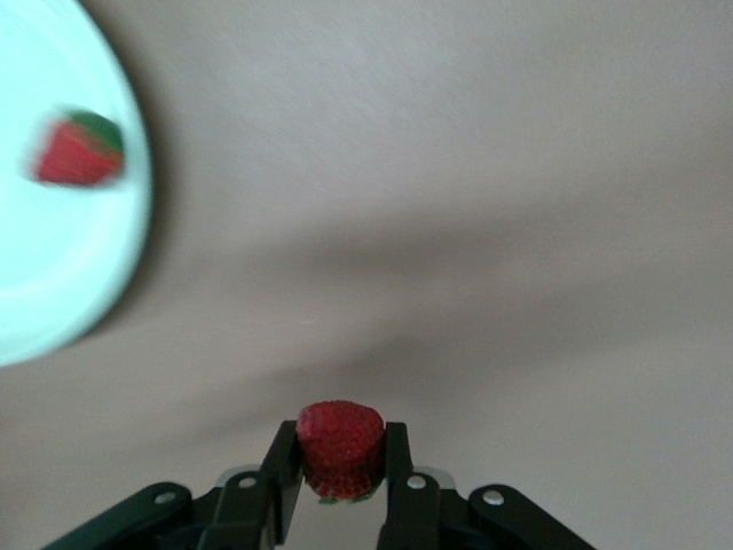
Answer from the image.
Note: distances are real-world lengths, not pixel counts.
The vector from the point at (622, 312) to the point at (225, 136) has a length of 0.215 metres.
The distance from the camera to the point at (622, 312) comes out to 0.226 metres.
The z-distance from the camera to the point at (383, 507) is 0.256 metres.
